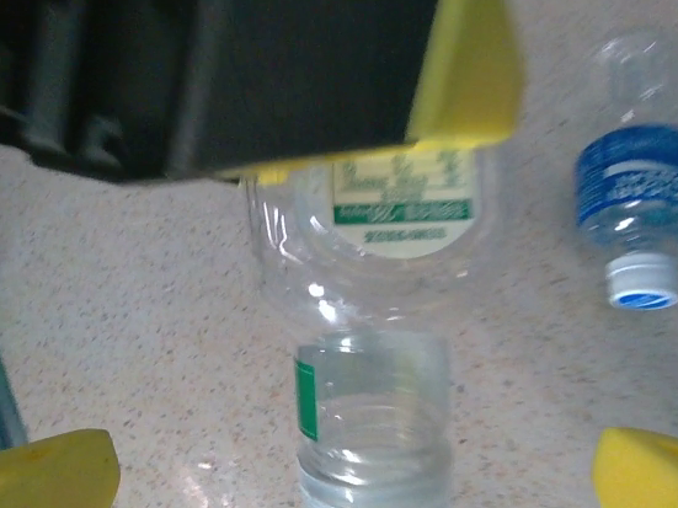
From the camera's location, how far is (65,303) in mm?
380

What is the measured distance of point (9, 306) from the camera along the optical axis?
1.289ft

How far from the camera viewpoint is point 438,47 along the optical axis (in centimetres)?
7.5

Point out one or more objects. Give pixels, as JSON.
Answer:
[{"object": "clear green-label bottle", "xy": [374, 429]}]

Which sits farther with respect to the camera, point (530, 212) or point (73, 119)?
point (530, 212)

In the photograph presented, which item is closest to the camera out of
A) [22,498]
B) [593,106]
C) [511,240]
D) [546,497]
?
[22,498]

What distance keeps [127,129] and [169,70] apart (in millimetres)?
11

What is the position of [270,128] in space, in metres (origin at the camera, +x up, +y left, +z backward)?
(0.018, 0.010, -0.071)

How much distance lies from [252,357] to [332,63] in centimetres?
27.1

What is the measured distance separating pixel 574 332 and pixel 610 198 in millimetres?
79

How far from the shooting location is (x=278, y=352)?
12.43 inches

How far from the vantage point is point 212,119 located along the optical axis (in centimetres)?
6.9

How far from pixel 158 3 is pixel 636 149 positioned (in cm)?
25.2

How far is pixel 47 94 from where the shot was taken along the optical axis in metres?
0.071

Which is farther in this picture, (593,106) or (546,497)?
(593,106)

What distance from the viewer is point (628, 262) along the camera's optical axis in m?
0.247

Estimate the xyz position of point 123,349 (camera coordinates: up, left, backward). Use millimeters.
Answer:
(-70, 156, -347)

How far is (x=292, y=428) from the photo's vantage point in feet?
0.956
